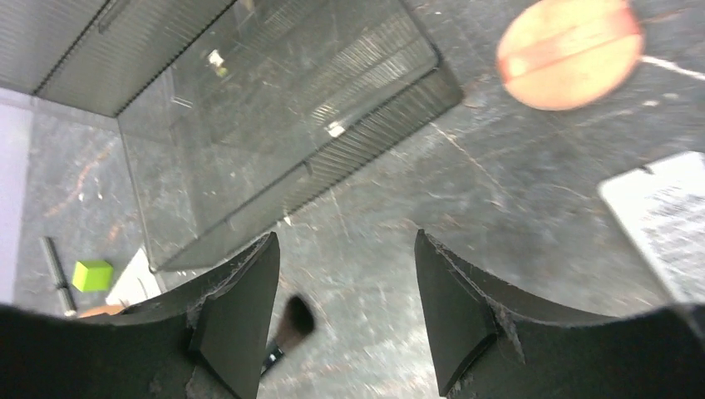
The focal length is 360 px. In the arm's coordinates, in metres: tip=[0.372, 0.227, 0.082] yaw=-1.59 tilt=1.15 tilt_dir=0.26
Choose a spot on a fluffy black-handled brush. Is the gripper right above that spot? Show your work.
Fluffy black-handled brush: pixel (297, 324)
Going straight down, the gripper lands at: (410, 248)
Error right in the image ≈ -0.076 m
Error up in the image ≈ -0.047 m
Image right, in the arm's axes = (cos(yaw), sin(yaw)) = (cos(-1.59), sin(-1.59)) = (-0.019, -1.000)
Image up, in the arm's axes = (-sin(yaw), cos(yaw)) = (1.000, -0.019)
Move = error right * image right + error up * image up = -0.076 * (-0.019, -1.000) + (-0.047) * (1.000, -0.019) = (-0.046, 0.077) m
Target = tip + move = (0.372, 0.227) + (-0.046, 0.077) = (0.326, 0.304) m
Distance to move = sqrt((-0.046)^2 + 0.077^2) = 0.090 m
Lined up (within 0.02 m)? 0.090 >= 0.02, so no
